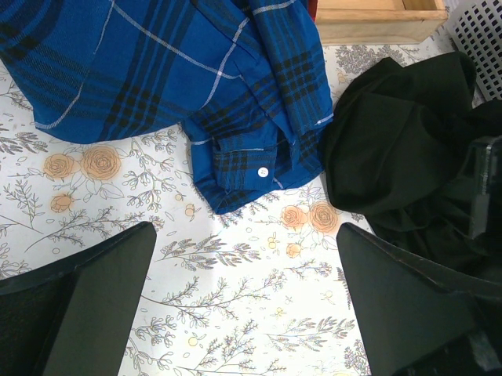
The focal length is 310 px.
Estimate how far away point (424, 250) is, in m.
0.361
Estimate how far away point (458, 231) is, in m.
0.320
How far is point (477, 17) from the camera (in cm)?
45.7
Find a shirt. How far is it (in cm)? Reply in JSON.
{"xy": [105, 70], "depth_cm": 21.1}
